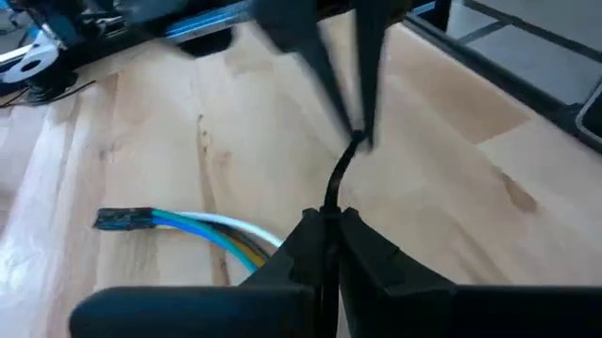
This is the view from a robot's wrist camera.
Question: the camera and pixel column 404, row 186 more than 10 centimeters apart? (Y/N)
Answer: Y

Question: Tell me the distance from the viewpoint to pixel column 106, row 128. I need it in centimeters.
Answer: Roughly 32.2 centimeters.

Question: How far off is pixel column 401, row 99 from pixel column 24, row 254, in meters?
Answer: approx 0.321 meters

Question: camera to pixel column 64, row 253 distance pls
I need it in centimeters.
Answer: The depth is 22.5 centimeters.

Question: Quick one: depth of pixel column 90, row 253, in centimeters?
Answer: The depth is 21.9 centimeters.

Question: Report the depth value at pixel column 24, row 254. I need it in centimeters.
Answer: 23.2 centimeters.

